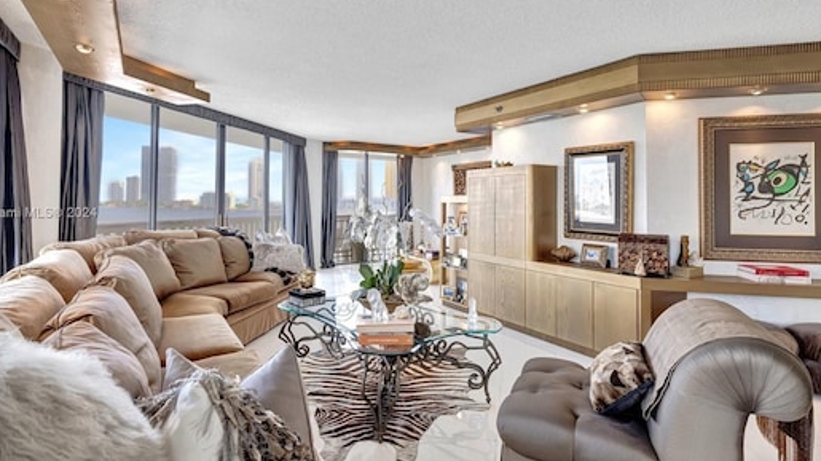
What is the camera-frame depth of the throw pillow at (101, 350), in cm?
140.8
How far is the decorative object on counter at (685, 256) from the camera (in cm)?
351.4
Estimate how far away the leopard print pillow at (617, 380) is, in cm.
173.1
